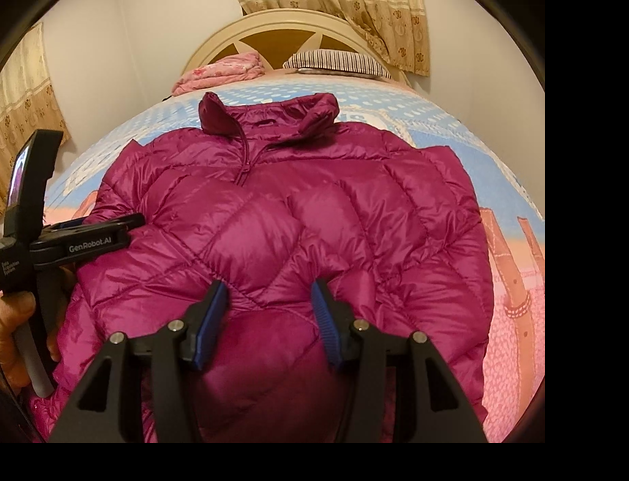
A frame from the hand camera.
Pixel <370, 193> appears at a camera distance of 5 in.
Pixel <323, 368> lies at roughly 3 in from the camera.
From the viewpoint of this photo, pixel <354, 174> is 6 in away.
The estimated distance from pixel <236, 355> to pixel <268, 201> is 4 in.
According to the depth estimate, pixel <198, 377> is 3 in from the camera.
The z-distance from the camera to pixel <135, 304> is 4 in.
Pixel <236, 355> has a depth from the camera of 3 in.
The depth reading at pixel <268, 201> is 5 in.
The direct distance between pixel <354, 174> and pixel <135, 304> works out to 7 in.
